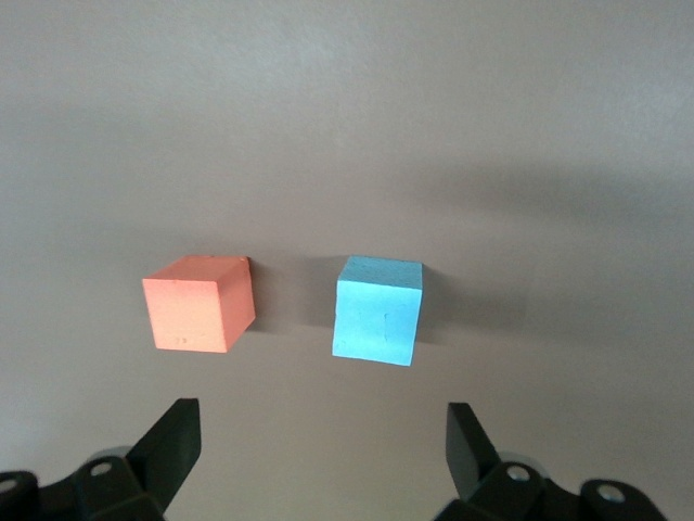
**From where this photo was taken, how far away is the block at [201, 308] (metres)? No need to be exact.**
0.31 m.

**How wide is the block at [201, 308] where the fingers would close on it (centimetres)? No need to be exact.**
8 cm.

